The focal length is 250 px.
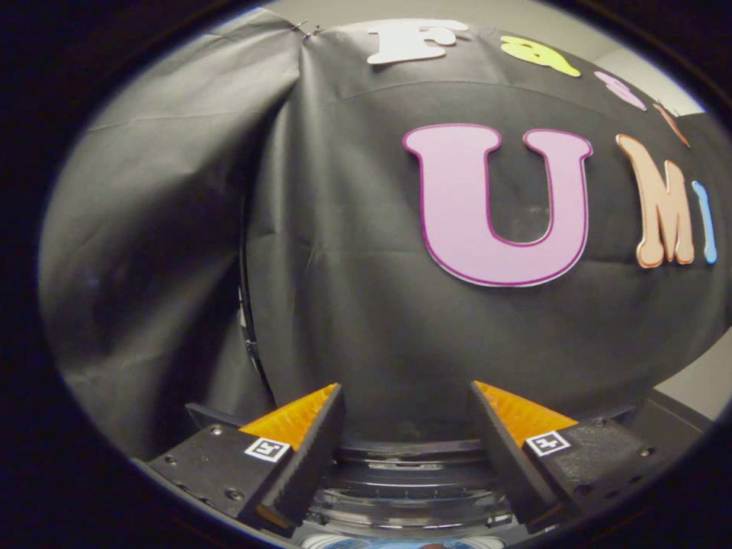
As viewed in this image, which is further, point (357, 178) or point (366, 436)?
point (366, 436)

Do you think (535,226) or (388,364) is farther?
(388,364)

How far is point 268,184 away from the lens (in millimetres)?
336

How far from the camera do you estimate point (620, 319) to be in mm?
268

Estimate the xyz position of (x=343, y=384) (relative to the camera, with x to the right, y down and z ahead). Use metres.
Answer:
(-0.049, 0.231, 0.420)

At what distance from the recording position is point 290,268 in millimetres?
343

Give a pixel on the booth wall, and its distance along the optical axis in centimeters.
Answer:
(342, 289), 40.8 centimeters

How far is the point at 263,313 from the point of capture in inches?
13.50

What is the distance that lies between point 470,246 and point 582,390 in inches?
16.17

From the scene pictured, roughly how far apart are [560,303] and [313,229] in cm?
42.9

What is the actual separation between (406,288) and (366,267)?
7.5cm

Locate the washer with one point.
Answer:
(409, 487)

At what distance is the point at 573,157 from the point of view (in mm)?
251

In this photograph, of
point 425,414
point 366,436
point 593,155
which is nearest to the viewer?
point 593,155

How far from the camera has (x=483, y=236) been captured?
341 mm

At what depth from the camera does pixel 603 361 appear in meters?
0.283

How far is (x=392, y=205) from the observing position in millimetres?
383

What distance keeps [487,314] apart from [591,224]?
0.827ft

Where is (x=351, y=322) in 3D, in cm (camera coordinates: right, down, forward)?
(-2.6, 9.2, 40.9)
